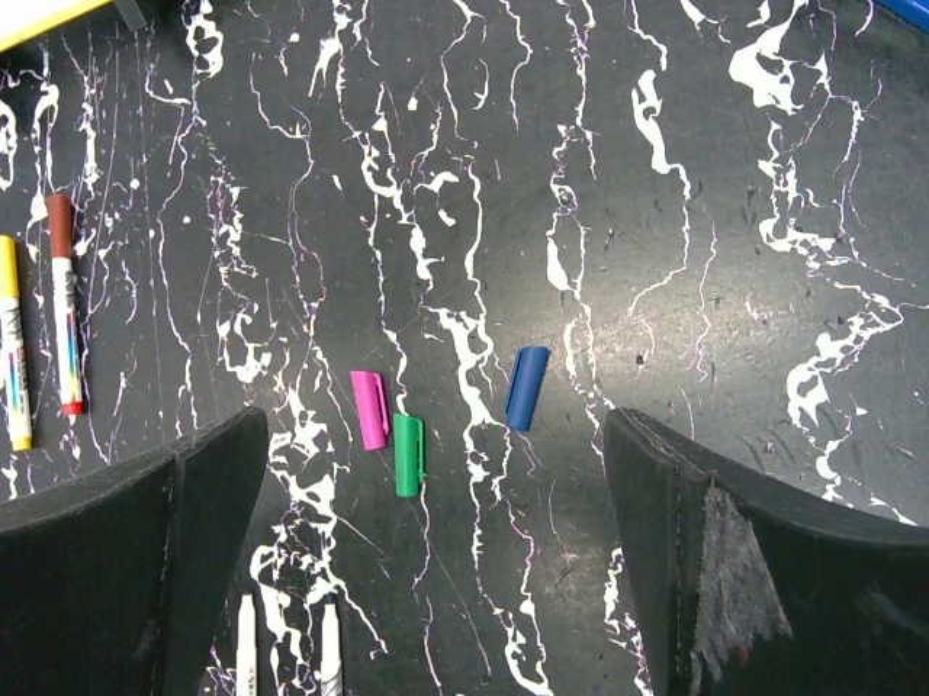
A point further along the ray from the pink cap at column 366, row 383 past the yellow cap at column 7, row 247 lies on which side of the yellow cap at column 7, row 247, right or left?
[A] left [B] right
[A] left
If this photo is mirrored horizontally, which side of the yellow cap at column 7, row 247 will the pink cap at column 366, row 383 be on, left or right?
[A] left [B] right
[A] left
